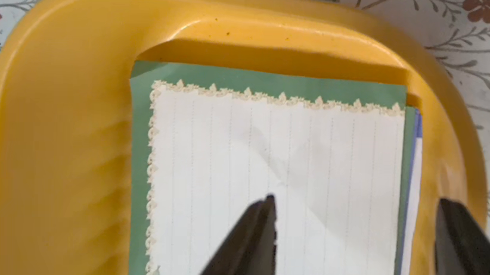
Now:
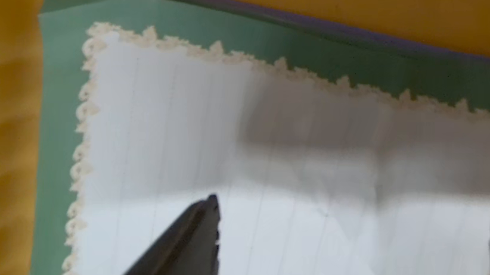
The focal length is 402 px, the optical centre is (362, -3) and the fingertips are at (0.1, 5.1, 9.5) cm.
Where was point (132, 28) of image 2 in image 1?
[171, 82]
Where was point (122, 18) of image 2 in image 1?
[167, 76]
